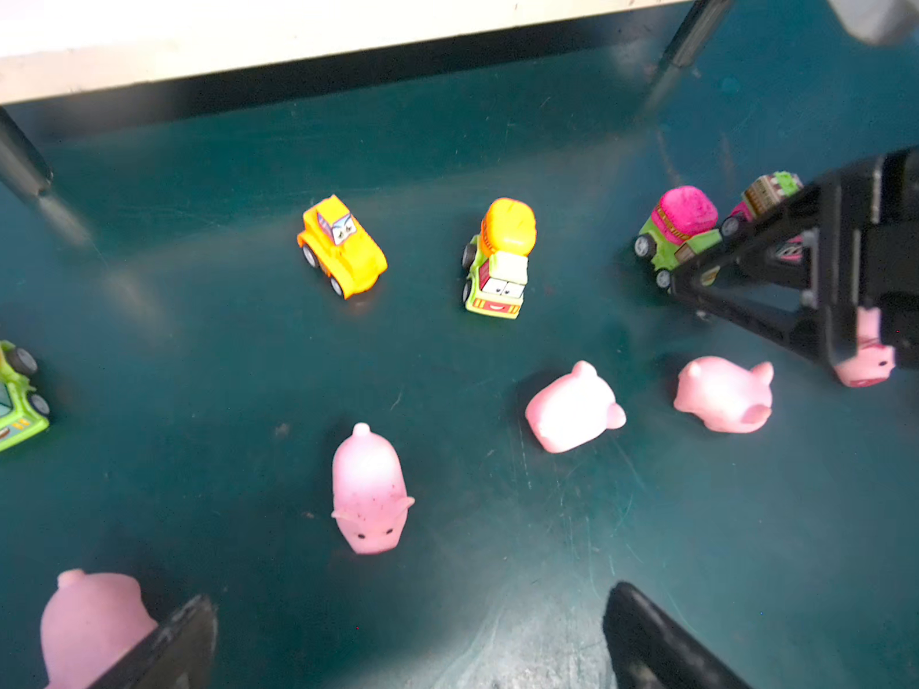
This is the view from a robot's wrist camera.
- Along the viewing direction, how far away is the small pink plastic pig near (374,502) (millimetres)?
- The small pink plastic pig near (374,502) sits about 156 mm away.
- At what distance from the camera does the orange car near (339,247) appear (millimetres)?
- That's 192 mm.
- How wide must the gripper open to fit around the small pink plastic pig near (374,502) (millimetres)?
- Looks like 30 mm.
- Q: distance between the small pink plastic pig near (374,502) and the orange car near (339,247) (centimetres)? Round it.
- About 11 cm apart.
